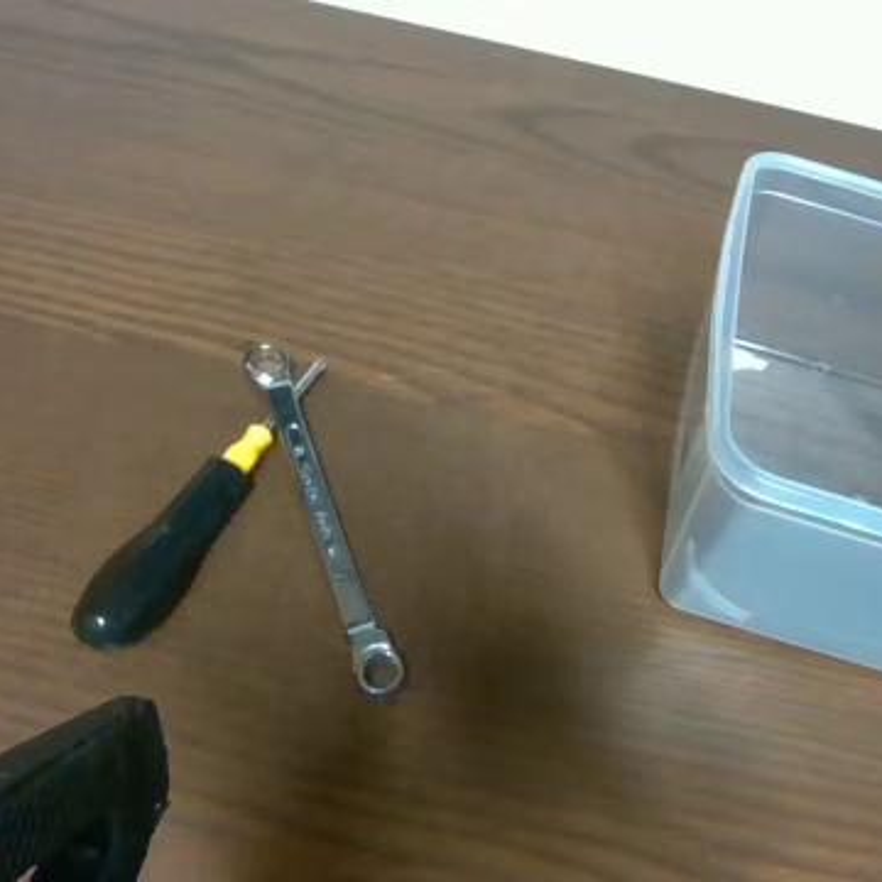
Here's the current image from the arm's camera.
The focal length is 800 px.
**Question:** A person stands opposite the camera, facing it. Is 'reach right from the screwdriver @ (138, 586)' the right advice for getting the wrench @ (378, 660)?
**Answer:** no

**Question:** Which direction, right or left, do you sweep the screwdriver @ (138, 586) to get it closer to the gripper, as the camera sees it?
**Answer:** right

